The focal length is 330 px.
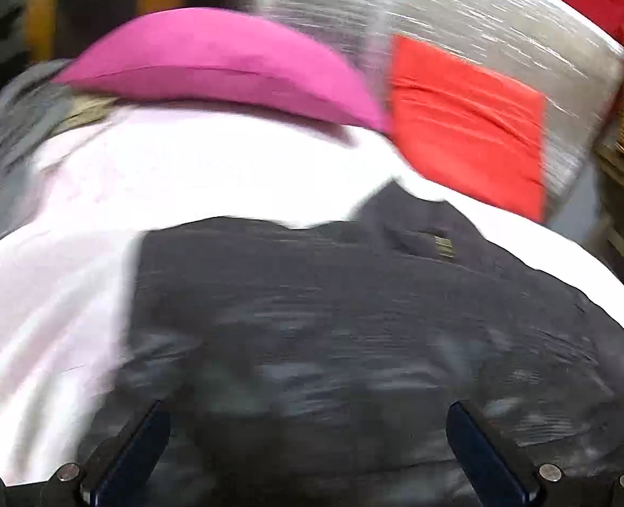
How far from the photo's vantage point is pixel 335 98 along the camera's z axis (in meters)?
0.321

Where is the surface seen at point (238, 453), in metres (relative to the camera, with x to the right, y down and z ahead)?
(-0.031, 0.083, 0.119)

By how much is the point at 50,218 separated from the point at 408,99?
2.090ft

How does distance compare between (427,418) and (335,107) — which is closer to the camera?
(427,418)

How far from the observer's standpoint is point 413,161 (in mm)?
562

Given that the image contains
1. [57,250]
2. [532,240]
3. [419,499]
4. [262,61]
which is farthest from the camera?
[532,240]

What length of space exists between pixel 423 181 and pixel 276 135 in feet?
0.772

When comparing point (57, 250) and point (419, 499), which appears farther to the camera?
point (57, 250)

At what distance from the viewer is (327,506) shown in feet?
0.353

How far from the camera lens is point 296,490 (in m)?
0.111

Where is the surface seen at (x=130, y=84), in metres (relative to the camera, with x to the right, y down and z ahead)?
(-0.208, -0.211, 0.312)

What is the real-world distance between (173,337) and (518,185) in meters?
0.688

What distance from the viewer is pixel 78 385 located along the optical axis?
0.148 meters

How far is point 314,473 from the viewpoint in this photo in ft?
0.381

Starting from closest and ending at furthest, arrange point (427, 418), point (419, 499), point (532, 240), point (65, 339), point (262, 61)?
point (419, 499) → point (427, 418) → point (65, 339) → point (262, 61) → point (532, 240)

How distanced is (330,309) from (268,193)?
20.8cm

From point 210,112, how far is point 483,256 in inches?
13.81

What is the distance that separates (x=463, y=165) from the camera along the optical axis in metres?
0.571

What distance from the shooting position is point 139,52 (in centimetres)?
28.9

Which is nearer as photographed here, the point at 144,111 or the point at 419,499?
the point at 419,499

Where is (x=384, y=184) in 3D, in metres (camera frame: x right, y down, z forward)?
(0.084, -0.081, 0.374)

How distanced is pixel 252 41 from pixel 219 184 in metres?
0.171

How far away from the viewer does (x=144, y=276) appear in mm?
198
